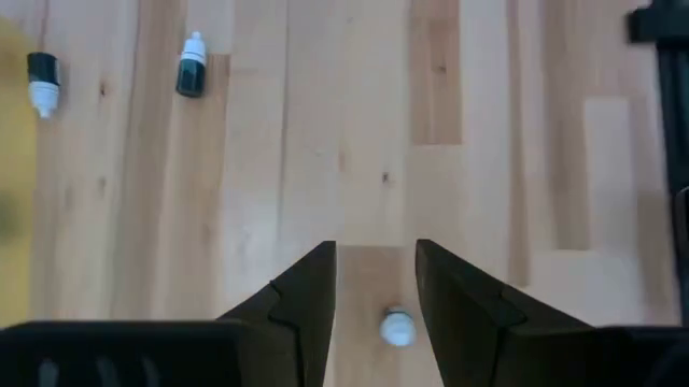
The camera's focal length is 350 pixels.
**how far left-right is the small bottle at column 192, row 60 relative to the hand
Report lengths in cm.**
left 12.4

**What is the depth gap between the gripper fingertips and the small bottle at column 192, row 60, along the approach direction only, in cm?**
17.7

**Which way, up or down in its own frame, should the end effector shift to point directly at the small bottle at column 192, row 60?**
up

